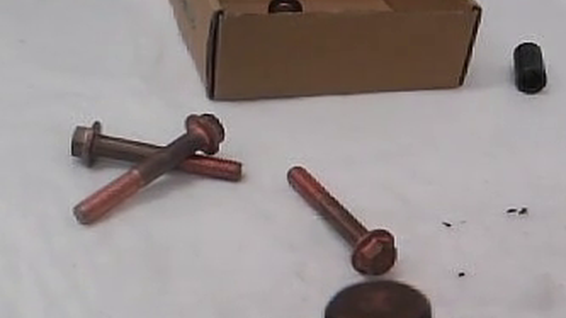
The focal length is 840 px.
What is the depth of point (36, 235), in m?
0.325
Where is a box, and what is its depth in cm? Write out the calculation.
Pixel: (384, 24)
Endpoints: (170, 0), (471, 0)
Apparent size = 471 - 170 = 301 px
True size ≈ 16.9 cm
Depth = focal length * true size / apparent size = 840 * 16.9 / 301 = 47.2 cm
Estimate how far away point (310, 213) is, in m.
0.362
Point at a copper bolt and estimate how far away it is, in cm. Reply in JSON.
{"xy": [373, 245], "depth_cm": 32.9}
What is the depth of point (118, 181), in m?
0.343
